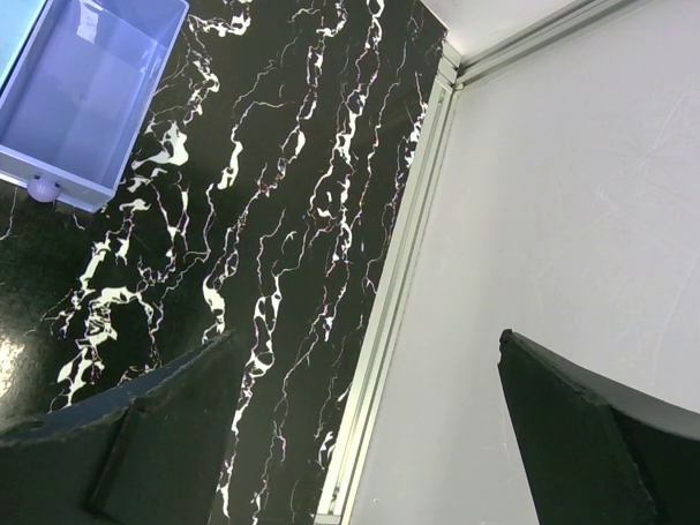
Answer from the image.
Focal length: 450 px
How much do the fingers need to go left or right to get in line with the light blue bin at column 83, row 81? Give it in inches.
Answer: 9.0 in left
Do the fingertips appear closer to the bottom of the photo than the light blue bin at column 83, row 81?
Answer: yes
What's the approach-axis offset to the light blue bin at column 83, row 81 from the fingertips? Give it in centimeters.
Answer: around 27.3 cm
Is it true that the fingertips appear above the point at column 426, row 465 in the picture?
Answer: yes
